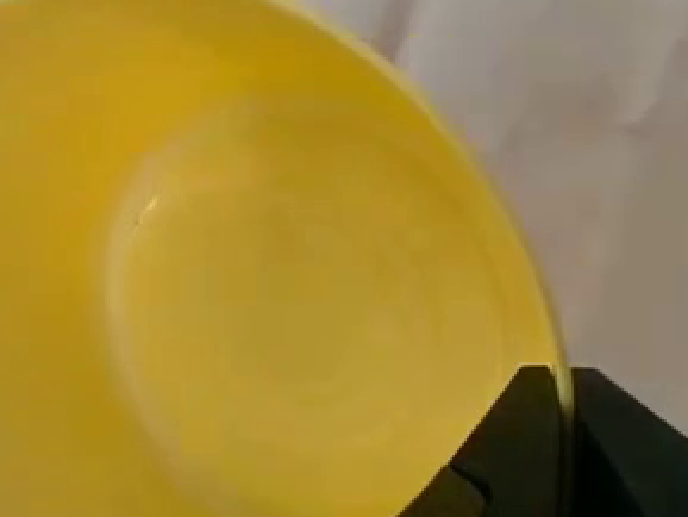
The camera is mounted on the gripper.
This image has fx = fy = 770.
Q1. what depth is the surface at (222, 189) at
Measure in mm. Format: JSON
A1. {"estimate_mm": 149}

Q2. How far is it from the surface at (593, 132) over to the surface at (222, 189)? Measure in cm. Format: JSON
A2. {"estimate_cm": 13.8}

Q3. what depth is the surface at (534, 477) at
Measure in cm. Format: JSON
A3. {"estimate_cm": 7.0}

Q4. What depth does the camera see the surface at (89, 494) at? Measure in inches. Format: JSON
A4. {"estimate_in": 6.0}

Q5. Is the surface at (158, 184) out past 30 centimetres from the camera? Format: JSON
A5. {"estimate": false}

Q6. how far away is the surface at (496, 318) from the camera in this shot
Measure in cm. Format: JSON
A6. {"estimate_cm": 13.0}

